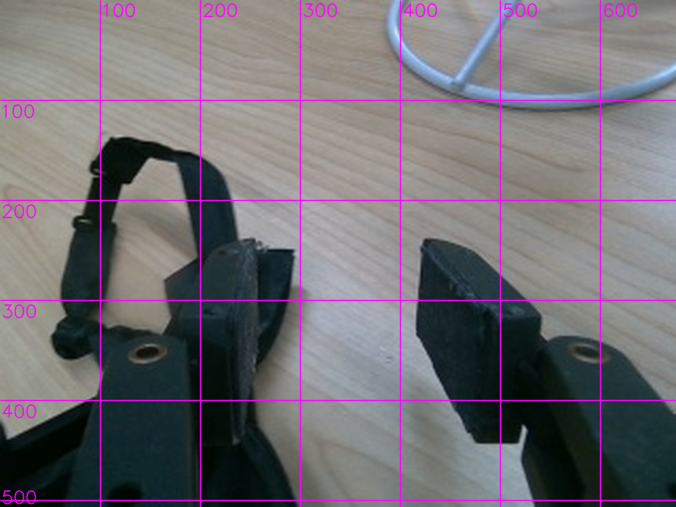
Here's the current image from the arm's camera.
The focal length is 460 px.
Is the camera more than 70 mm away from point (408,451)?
Yep
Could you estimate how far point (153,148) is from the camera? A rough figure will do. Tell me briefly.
Close to 149 mm.
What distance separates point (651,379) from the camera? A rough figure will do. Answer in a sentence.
I'd estimate 126 mm.
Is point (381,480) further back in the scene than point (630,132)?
Nope
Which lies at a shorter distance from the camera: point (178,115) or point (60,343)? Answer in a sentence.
Point (60,343) is in front.
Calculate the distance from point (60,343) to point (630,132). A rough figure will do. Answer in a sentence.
I'd say 205 mm.
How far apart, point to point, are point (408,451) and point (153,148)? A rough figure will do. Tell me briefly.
roughly 121 mm
